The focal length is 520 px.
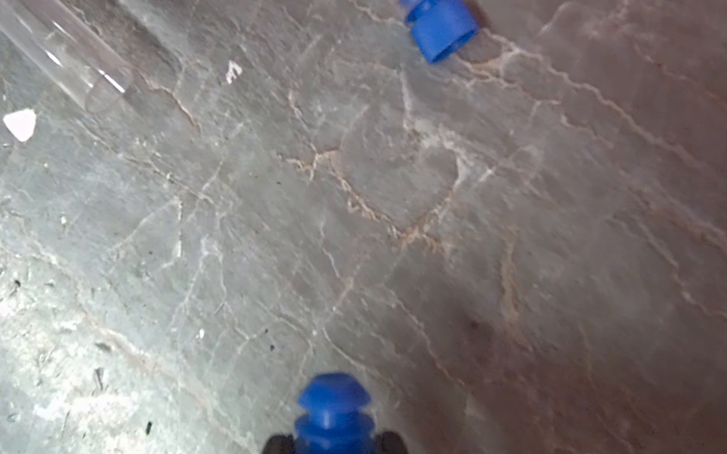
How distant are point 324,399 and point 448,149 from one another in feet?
0.249

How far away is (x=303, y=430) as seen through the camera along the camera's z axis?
94mm

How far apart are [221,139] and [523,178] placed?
0.084 meters

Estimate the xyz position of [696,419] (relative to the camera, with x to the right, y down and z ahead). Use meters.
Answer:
(0.087, 0.047, 0.148)

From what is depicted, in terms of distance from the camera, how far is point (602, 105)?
14.8cm

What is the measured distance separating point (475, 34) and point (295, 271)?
0.262 ft

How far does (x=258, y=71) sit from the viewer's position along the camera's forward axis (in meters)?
0.141

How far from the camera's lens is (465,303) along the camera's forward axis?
5.68 inches

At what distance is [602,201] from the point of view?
147mm

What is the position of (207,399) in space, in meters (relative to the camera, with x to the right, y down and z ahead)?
(-0.042, 0.042, 0.139)

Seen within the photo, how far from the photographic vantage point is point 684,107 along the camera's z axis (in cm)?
14.9

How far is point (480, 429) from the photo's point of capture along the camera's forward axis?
0.144m

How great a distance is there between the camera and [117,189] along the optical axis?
138mm

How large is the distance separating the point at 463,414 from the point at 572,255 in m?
0.050

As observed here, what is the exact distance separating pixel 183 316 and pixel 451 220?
0.252 ft

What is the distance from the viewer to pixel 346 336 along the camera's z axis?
5.58 inches

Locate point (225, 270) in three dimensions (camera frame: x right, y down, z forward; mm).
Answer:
(-38, 11, 140)
